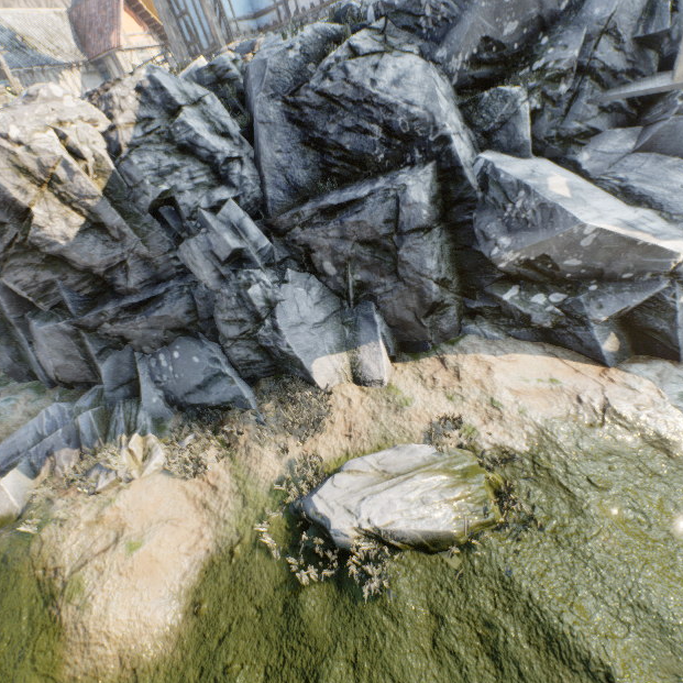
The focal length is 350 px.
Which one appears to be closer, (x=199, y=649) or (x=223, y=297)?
(x=199, y=649)

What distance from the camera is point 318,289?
390 inches

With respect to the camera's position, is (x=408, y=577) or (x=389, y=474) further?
(x=389, y=474)

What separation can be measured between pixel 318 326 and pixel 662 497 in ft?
27.3

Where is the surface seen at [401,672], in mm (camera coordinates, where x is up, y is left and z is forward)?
(-5236, -957, 5551)

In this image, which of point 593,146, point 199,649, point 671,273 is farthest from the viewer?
point 593,146

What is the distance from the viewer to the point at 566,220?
8.17m

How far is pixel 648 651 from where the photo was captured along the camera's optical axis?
208 inches

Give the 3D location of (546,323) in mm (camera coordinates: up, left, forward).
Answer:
(496, -5764, 9869)

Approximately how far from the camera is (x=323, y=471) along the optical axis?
826cm

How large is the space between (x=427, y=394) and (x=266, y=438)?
4257 mm

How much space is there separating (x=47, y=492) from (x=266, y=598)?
6247 mm

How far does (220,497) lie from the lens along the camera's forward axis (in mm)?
8244

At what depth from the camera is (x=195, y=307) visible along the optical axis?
32.2 ft

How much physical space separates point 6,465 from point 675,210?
1905 centimetres

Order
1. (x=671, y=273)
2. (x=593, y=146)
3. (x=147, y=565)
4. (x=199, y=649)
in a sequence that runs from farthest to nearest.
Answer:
(x=593, y=146)
(x=671, y=273)
(x=147, y=565)
(x=199, y=649)

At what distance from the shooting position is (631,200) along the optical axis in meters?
9.23

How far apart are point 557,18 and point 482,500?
11.7 meters

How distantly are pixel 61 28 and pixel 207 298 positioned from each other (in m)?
26.5

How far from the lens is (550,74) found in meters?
8.91

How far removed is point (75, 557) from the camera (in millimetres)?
7467

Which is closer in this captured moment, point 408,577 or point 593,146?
point 408,577

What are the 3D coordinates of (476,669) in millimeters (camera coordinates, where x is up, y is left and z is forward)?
(-5082, -2098, 5433)
